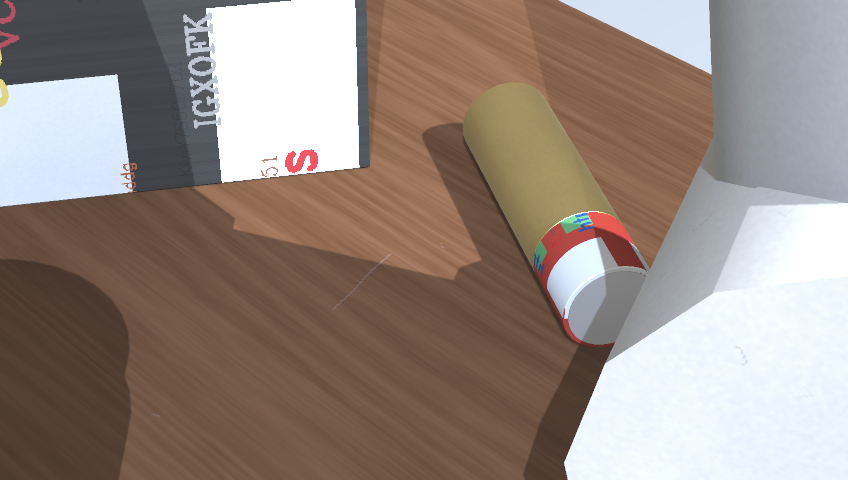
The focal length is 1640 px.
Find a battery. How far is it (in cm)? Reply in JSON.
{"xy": [556, 212], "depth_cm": 34.0}
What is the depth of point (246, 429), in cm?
31.8
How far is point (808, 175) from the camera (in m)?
0.154
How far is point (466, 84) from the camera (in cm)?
41.4
